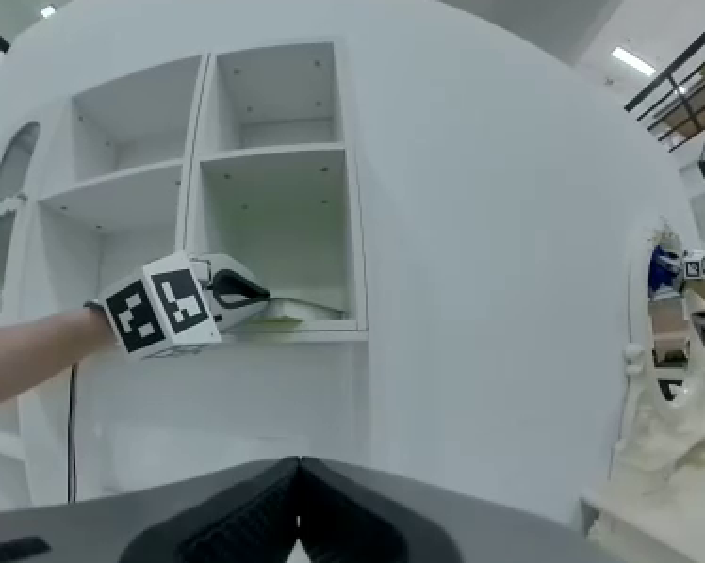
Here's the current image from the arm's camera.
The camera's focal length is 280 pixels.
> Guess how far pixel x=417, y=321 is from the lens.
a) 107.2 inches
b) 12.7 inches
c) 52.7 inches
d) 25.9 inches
d
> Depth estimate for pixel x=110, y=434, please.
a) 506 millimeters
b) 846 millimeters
a
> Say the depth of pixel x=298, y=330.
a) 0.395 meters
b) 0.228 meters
a
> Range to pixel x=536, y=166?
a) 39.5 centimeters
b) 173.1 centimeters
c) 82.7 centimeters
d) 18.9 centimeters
c
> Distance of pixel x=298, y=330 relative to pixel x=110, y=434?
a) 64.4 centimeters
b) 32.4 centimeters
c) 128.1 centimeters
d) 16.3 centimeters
a
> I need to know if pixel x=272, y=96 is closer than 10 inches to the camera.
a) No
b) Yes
a
